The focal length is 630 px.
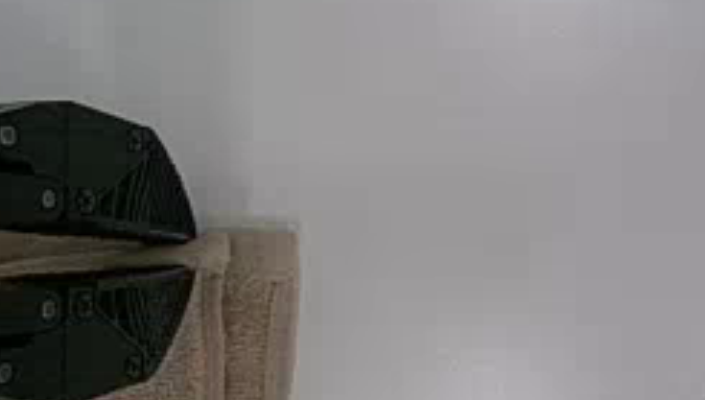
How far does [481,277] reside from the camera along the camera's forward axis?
0.25m

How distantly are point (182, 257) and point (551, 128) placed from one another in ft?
0.49

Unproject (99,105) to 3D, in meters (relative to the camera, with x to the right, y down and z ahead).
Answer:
(-0.075, -0.028, 0.195)

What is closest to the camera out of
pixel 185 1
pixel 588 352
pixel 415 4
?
pixel 185 1

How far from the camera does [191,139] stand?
20.5 cm

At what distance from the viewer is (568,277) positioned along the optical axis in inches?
10.63

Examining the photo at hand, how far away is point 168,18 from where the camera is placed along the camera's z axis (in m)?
0.20

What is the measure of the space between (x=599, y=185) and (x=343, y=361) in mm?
133

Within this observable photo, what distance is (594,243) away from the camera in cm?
27.1

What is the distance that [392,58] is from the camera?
222mm

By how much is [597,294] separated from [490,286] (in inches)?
2.36

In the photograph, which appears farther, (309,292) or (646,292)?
(646,292)

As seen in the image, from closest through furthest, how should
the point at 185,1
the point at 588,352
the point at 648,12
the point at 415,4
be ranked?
the point at 185,1, the point at 415,4, the point at 648,12, the point at 588,352

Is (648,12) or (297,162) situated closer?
(297,162)

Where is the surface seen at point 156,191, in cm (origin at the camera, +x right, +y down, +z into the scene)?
(-5.0, -0.2, 16.6)

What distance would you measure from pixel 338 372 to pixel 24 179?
0.470ft

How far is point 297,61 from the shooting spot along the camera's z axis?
0.21m

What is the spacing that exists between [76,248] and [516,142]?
0.529 ft

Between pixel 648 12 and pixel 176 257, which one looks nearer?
pixel 176 257

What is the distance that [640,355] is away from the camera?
29.7cm

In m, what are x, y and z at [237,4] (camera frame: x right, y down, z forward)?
(-0.035, -0.060, 0.202)

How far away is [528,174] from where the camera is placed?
0.25 meters

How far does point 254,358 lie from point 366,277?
0.05 m
